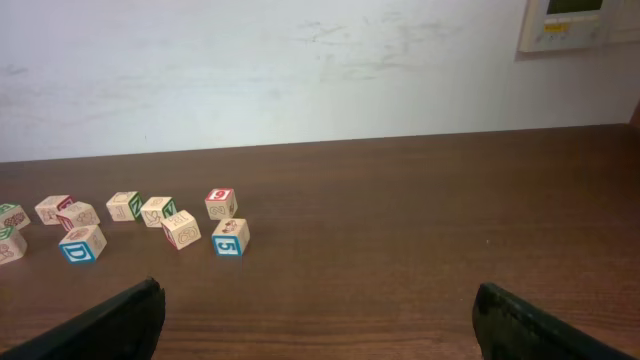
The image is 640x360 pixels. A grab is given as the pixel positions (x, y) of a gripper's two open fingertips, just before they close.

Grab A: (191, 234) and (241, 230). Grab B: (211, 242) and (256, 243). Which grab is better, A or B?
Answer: B

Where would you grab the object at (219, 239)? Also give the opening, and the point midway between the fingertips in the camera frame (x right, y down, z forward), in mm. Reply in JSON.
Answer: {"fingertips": [[203, 263], [260, 226]], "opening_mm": 79, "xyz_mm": [-96, 75, 372]}

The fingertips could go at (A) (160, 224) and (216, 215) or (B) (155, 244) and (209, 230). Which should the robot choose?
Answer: B

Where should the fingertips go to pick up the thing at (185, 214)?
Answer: [[153, 240], [212, 232]]

